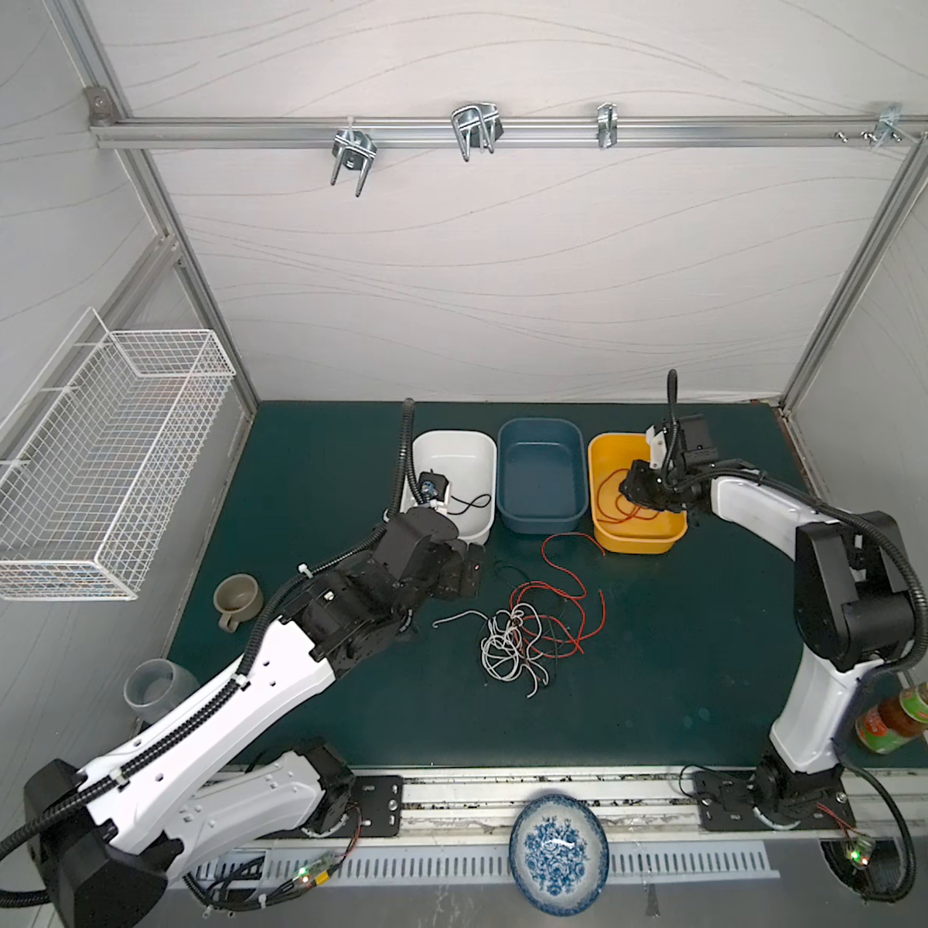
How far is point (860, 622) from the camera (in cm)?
51.7
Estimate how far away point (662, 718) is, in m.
0.83
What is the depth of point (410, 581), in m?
0.54
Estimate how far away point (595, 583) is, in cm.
96.7
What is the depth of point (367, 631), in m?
0.50
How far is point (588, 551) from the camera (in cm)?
101.8
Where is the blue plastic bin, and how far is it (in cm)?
(544, 465), 112.8 cm
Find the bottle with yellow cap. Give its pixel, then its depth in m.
(886, 726), 0.743 m
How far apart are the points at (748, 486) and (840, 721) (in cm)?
26.2
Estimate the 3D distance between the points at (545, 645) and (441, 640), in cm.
16.5
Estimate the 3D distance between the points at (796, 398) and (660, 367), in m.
0.33
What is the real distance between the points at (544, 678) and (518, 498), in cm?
33.1
